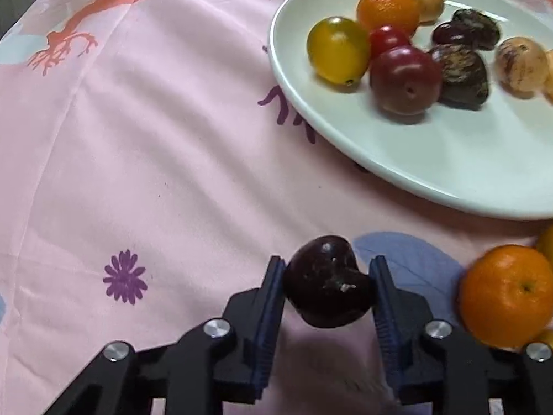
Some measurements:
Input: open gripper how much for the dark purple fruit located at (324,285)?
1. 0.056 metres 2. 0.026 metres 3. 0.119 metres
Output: 2. 0.026 metres
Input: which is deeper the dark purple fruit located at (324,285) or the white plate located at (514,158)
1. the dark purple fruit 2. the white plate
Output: 2. the white plate
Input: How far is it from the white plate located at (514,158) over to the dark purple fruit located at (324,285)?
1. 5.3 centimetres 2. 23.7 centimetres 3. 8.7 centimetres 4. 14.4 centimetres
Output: 4. 14.4 centimetres
